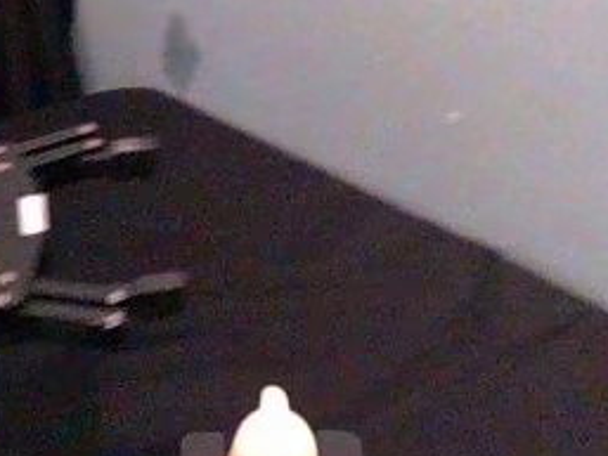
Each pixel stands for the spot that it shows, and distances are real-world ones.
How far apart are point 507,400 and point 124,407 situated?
18.5 cm

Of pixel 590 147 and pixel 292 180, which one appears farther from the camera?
pixel 292 180

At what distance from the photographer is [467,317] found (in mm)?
513

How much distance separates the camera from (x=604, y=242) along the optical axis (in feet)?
1.670

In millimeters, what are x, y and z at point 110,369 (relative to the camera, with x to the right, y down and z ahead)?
(-103, 75, 494)

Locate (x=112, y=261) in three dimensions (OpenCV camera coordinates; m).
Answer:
(-0.124, 0.021, 0.599)

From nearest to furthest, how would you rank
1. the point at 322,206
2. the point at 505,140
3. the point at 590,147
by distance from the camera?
the point at 590,147, the point at 505,140, the point at 322,206

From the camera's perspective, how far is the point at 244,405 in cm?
46.0

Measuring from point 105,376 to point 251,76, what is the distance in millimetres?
325

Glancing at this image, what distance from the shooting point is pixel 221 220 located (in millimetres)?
636

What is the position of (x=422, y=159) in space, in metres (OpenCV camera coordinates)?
(0.075, -0.045, 0.606)

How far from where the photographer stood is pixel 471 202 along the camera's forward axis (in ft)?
1.906

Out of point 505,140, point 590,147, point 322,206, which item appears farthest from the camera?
point 322,206

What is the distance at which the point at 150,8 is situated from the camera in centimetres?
83.7

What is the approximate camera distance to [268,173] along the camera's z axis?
27.31 inches

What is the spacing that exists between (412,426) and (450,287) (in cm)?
12.0

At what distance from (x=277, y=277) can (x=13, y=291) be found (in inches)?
9.52

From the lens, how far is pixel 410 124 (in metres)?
0.602

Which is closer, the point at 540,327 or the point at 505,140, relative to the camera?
the point at 540,327

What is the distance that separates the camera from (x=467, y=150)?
1.864 ft

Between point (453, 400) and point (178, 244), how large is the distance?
22.9cm

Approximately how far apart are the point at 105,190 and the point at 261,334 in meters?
0.238

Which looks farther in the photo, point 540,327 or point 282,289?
point 282,289
